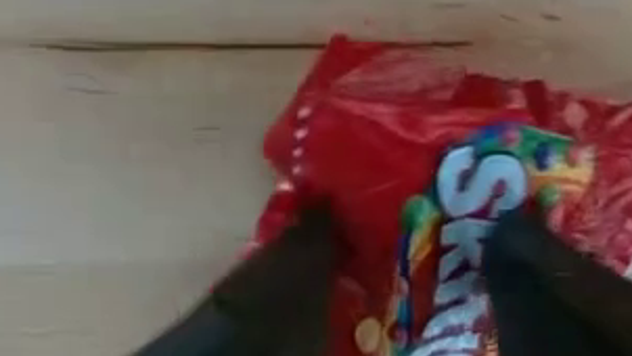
Question: I want the one farther from the camera, the point at [172, 334] or the red candy packet seen at [427, 250]. Reply in plain English.
Answer: The red candy packet seen at [427, 250] lies farther out.

Question: distance from camera to the point at [415, 283] in inches? No need to be exact. Reply in plain English.
Answer: 4 in, roughly.

Question: What's the camera's distance to the point at [296, 250] in inches? No need to be exact. Reply in plain English.
Answer: Around 3 in.

Question: Estimate the distance between the camera and the point at [348, 227]. Measure in inches. No need to be exact. Reply in plain English.
Answer: The point at [348, 227] sits about 4 in away.

Question: Based on this photo, what's the distance between the point at [296, 250] and the point at [5, 260] in inches? No need to be exact. Reply in plain English.
Answer: About 2 in, straight-line.

